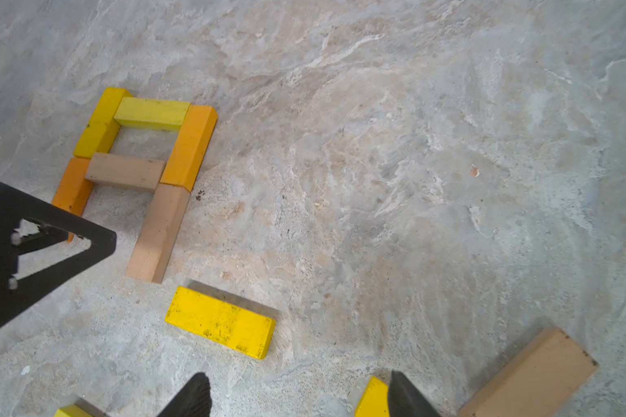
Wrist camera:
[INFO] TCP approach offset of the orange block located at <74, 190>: 8.7 inches
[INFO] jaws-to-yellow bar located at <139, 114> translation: 7.2 inches to the left; 2.2 inches up; 10.9 inches forward
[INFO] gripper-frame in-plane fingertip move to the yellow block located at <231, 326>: 2.1 inches to the left; 3.2 inches down
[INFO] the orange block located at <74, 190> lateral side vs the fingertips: Left
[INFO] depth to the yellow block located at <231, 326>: 8.9 inches
